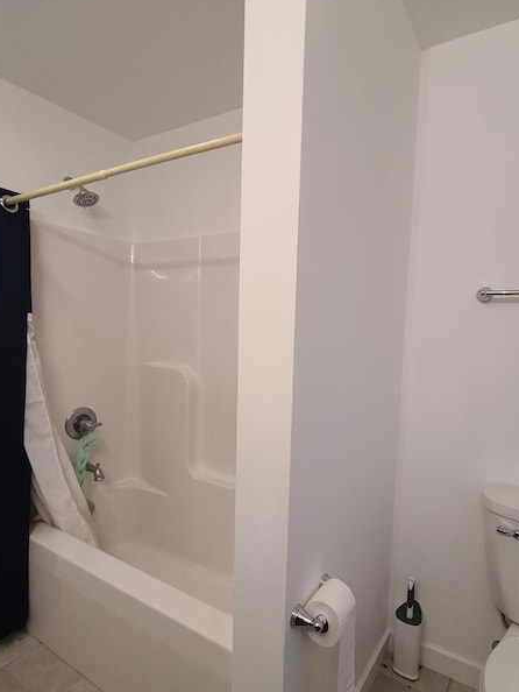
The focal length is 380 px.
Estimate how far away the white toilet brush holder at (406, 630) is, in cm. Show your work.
Edges: (411, 579), (404, 679)
Actual size ≈ 37.5 cm
Apparent size = √((411 − 404)² + (679 − 579)²) = 100 px
Depth = focal length × actual size ÷ apparent size = 380 × 37.5 ÷ 100 = 142.5 cm
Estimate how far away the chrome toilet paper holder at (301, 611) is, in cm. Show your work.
Edges: (324, 574), (323, 634)
Actual size ≈ 12.9 cm
Apparent size = √((324 − 323)² + (634 − 574)²) = 60 px
Depth = focal length × actual size ÷ apparent size = 380 × 12.9 ÷ 60 = 81.7 cm
